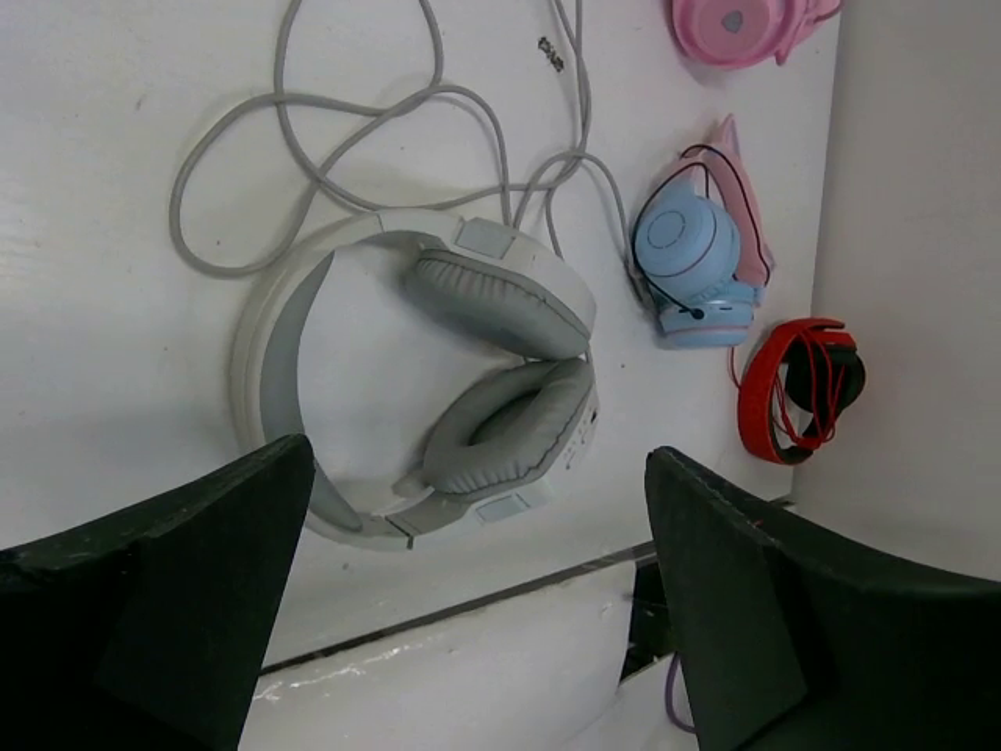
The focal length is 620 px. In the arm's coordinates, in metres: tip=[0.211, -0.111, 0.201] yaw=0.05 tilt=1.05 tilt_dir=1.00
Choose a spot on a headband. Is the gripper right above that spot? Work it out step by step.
Headband: at (260, 360)
Going straight down, the gripper lands at: (193, 386)
Offset right in the picture ~ 0.017 m
Offset up in the picture ~ 0.013 m
Picture right, in the arm's axes = (cos(yaw), sin(yaw)) = (cos(0.05), sin(0.05)) = (0.999, 0.050)
Picture up, in the arm's axes = (-sin(yaw), cos(yaw)) = (-0.050, 0.999)
Move = offset right * picture right + offset up * picture up = 0.017 * (0.999, 0.050) + 0.013 * (-0.050, 0.999) = (0.016, 0.014) m
New position = tip + move = (0.211, -0.111) + (0.016, 0.014) = (0.227, -0.097) m
Distance to move = sqrt(0.016**2 + 0.014**2) = 0.021 m
Lined up (within 0.02 m)? 0.021 >= 0.02, so no
